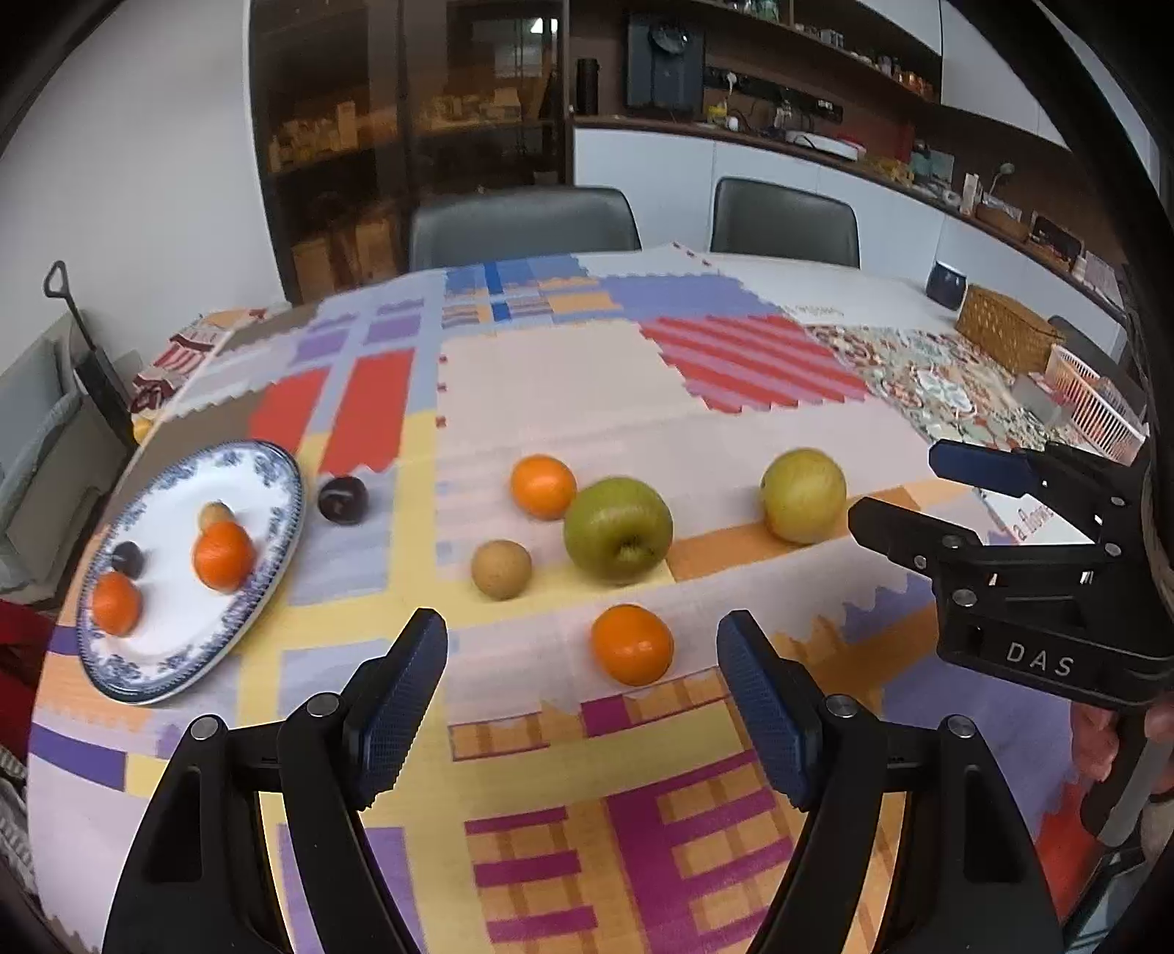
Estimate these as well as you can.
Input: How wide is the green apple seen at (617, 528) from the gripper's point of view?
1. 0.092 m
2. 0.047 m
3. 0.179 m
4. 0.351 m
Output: 2
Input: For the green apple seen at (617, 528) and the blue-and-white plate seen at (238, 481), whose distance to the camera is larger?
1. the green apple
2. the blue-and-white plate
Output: 2
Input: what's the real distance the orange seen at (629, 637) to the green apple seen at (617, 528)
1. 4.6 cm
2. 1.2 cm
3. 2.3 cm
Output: 1
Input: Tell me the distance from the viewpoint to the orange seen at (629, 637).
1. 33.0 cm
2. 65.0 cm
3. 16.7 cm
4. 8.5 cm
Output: 3
